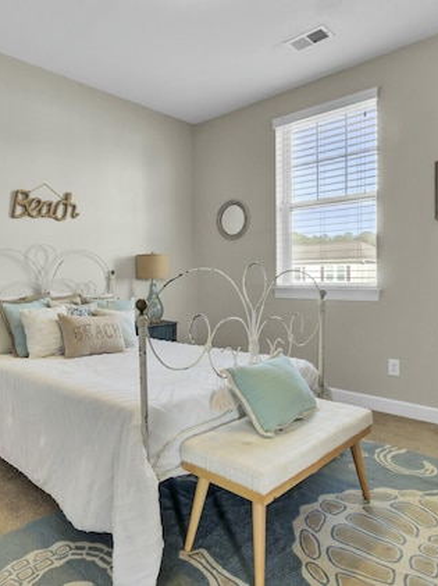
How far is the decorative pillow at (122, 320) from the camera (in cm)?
326.2
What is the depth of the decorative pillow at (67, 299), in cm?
350.2
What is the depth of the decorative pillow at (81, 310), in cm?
320.9
